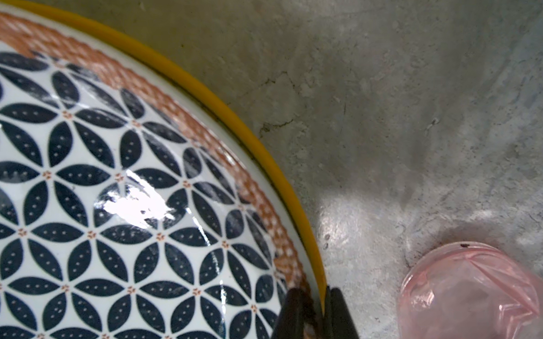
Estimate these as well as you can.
> what depth is pixel (17,294) at
Around 5.7 in.
> Range to pixel (82,284)?
Around 5.5 in.
> What is the distance between the camera and pixel (139,76)?
Around 3.1 in.
> What's the distance between pixel (456,75) and pixel (144,36)?
Around 4.9 in.
> For this image, determine the depth of pixel (144,36).
Around 4.8 in.
> Find the distance between pixel (354,99) and pixel (17,294).
Around 6.0 in.
> If you measured straight from pixel (139,76) to pixel (88,227) with a ruler, what would you get?
Around 3.0 in.
> Compute the depth of pixel (354,99) in camera coordinates.
Around 4.7 in.
